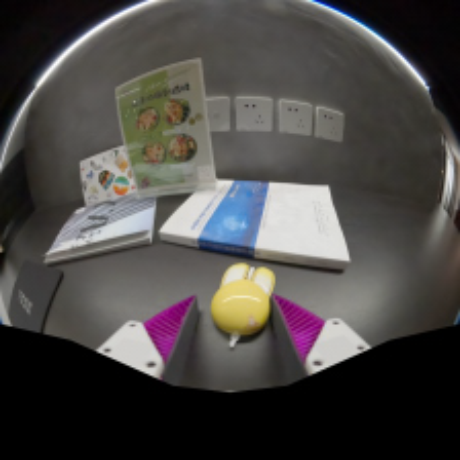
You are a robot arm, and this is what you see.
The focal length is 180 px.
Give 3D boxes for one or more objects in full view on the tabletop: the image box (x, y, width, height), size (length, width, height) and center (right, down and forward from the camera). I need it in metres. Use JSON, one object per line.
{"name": "yellow computer mouse", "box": [212, 263, 63, 84], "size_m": [0.080, 0.051, 0.055], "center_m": [0.015, 0.074, 0.168]}

